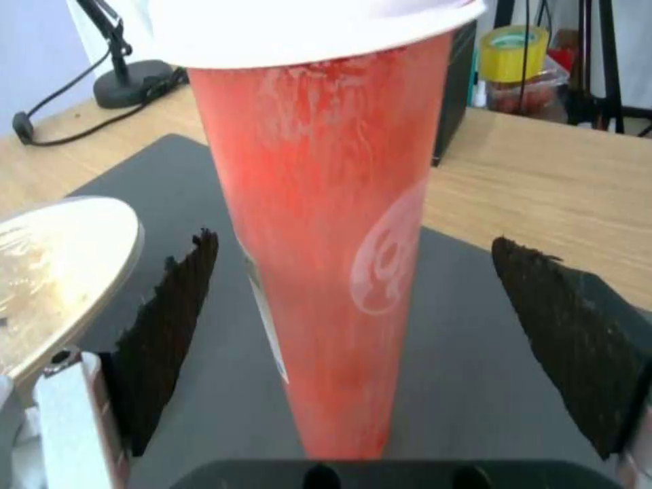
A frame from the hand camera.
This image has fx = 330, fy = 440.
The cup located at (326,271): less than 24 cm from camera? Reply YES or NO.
YES
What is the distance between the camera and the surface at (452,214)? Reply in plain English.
It's 31.7 cm away.
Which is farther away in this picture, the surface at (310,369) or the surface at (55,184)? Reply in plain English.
The surface at (55,184), by depth.
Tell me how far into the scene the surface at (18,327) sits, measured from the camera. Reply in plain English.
23.3 cm or so.
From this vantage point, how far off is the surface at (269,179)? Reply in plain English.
It's about 8.2 cm away.
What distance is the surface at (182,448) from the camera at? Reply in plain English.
Somewhere near 20.2 cm.
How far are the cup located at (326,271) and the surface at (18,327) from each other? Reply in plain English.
About 26.2 cm apart.
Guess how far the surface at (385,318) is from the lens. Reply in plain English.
Around 11.7 cm.
